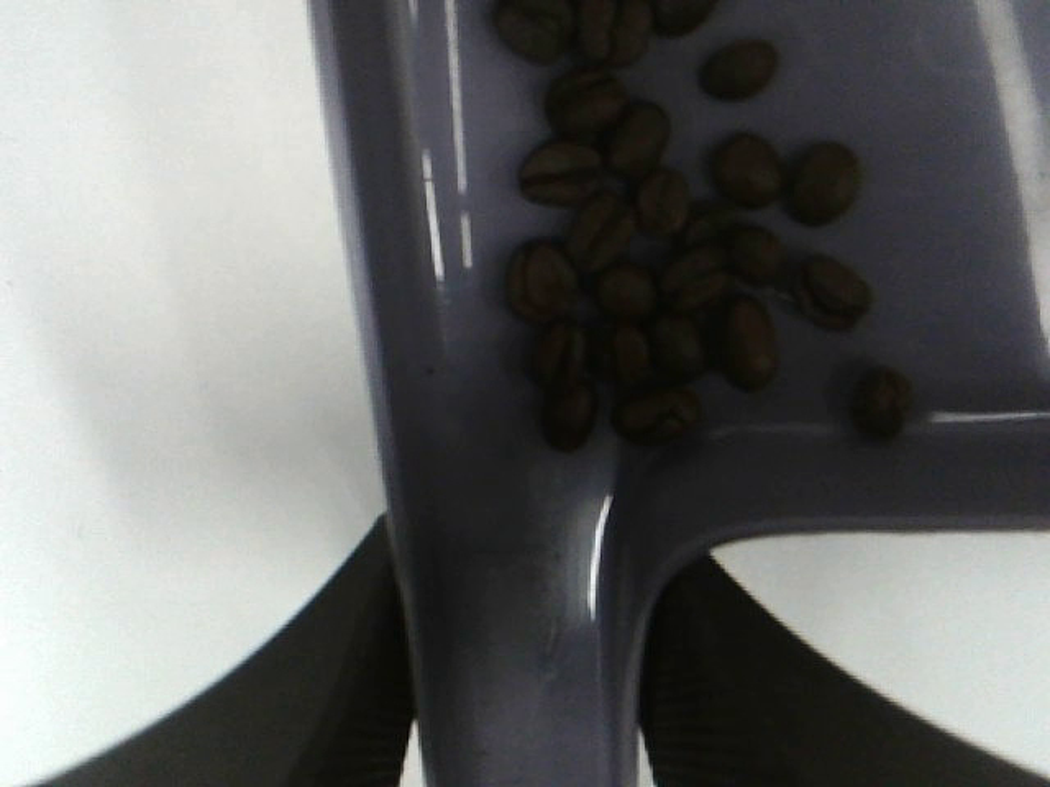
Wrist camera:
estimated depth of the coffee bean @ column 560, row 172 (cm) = 10
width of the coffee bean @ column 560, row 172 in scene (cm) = 1
